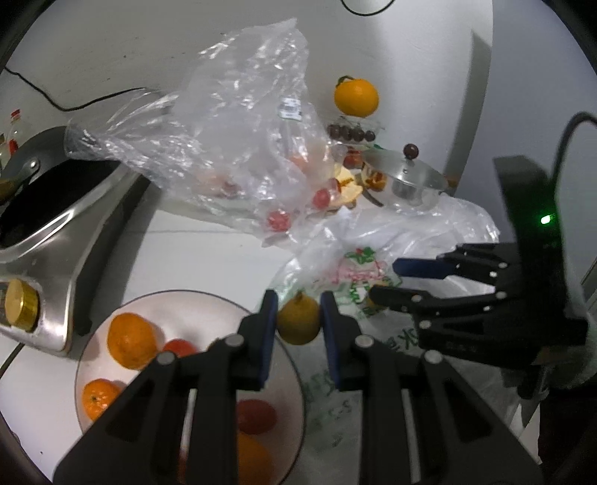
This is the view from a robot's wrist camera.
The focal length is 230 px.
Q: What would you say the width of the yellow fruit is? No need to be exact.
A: Probably around 3 centimeters.
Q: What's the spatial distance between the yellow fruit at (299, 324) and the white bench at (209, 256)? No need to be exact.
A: It's about 18 centimeters.
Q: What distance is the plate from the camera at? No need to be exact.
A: 17 centimeters or so.
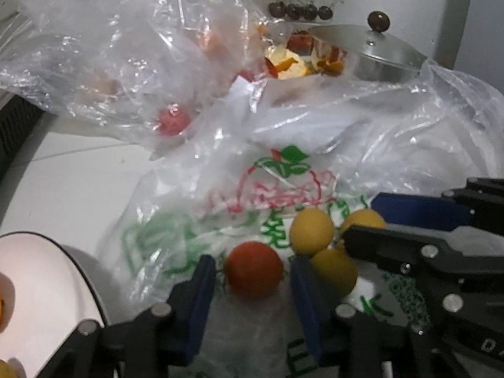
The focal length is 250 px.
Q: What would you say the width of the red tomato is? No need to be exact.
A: Probably around 3 centimeters.
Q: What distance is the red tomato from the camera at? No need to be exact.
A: 11 centimeters or so.
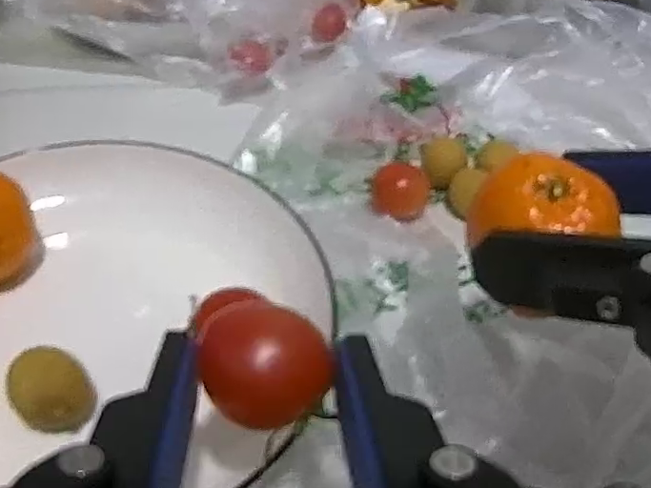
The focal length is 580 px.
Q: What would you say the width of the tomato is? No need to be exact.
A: Probably around 3 centimeters.
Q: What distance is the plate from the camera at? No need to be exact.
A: 24 centimeters or so.
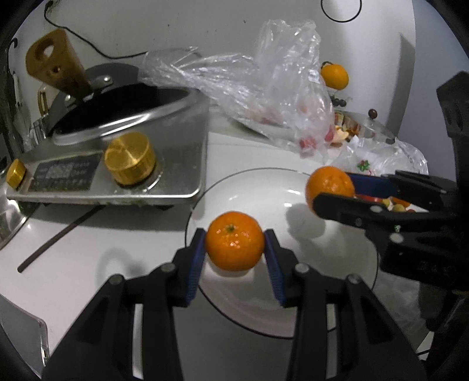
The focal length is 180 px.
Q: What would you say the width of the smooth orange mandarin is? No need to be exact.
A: Probably around 4 centimeters.
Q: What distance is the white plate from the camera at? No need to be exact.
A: 20 centimeters or so.
